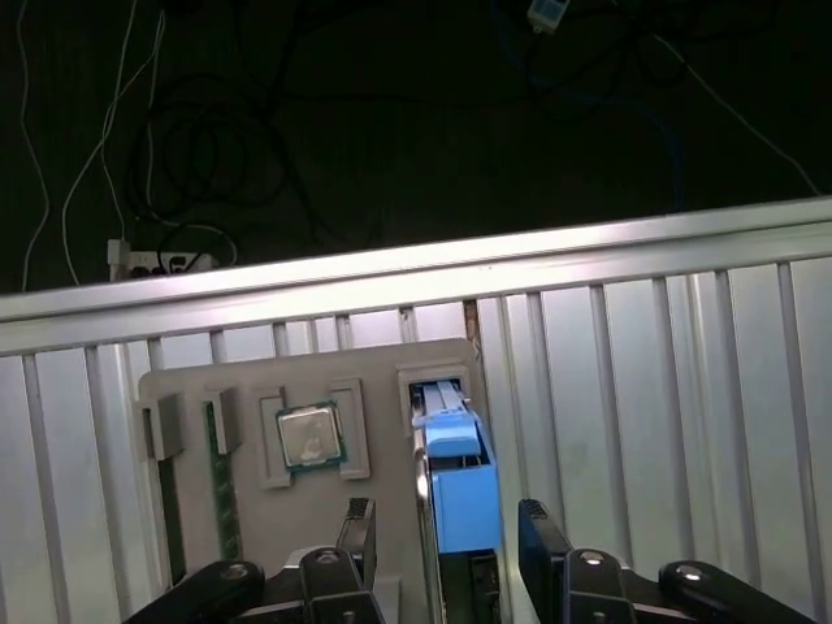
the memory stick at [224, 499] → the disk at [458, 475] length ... 191 millimetres
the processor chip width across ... 35 millimetres
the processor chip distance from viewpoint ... 302 millimetres
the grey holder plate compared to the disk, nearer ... the disk
